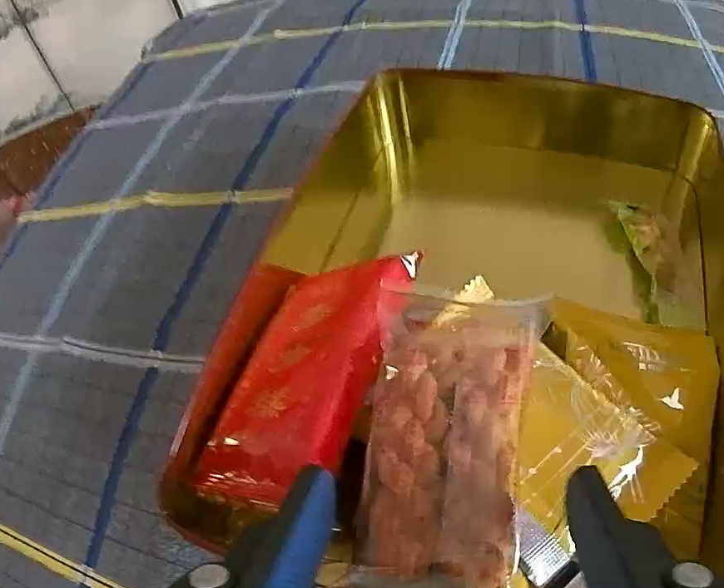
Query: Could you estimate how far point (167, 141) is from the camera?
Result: The z-distance from the camera to point (167, 141) is 36 cm.
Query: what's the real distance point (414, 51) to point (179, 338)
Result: The actual distance between point (414, 51) and point (179, 338) is close to 27 cm.
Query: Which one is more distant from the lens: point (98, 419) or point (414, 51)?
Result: Of point (98, 419) and point (414, 51), the one farther from the camera is point (414, 51).
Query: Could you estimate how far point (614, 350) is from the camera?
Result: The picture puts point (614, 350) at a depth of 17 cm.
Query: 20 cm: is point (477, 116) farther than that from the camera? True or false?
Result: true
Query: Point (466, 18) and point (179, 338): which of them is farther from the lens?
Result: Of the two, point (466, 18) and point (179, 338), the farther is point (466, 18).
